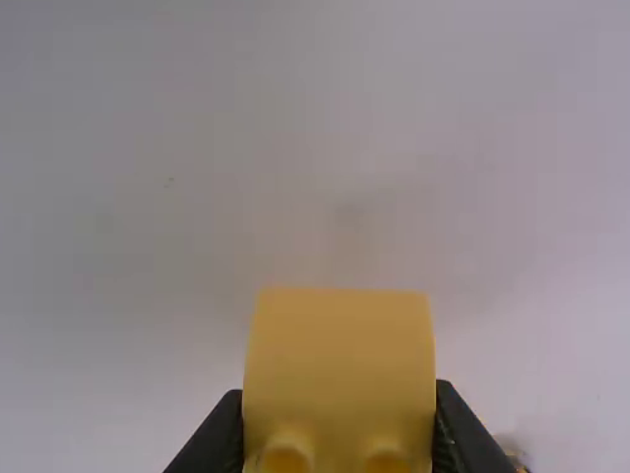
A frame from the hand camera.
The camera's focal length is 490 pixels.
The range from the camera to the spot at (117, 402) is 12.8 cm.
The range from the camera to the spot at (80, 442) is 13.2 cm.
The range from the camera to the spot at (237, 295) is 12.1 cm.
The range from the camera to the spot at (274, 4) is 9.2 cm.
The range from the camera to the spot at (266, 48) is 9.6 cm.
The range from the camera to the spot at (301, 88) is 10.1 cm.
